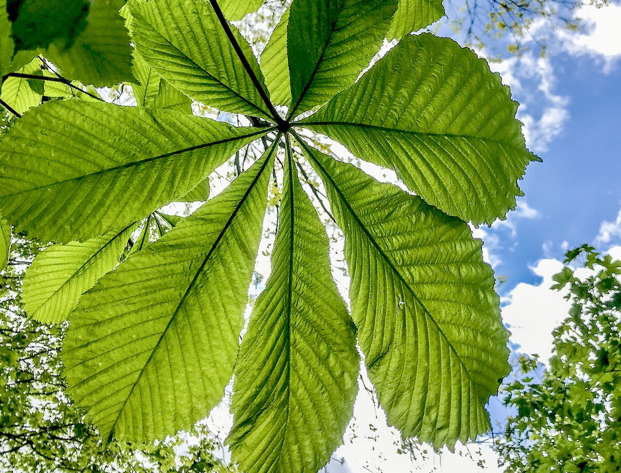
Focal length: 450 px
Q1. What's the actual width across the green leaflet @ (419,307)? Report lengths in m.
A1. about 0.079m

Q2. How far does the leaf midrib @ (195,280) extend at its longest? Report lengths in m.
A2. about 0.199m

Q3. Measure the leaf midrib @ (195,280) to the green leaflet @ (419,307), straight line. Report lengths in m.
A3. about 0.122m

